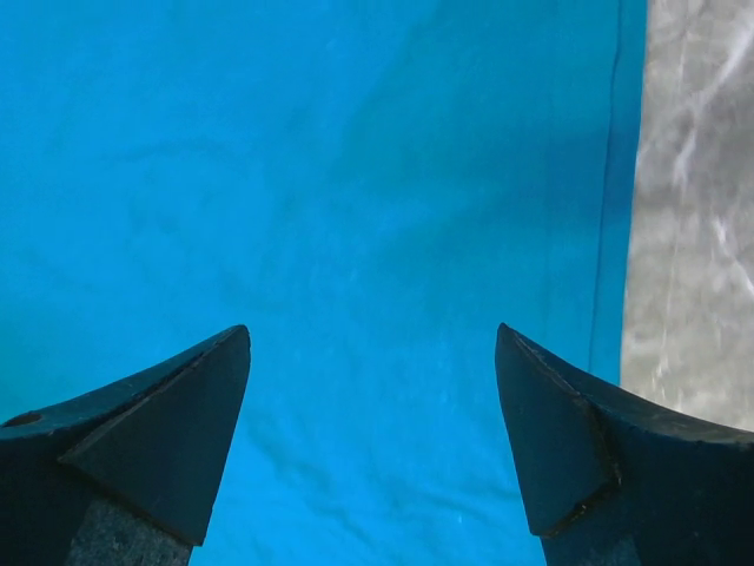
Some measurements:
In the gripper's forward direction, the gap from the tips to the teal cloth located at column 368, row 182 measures 0.083 metres.
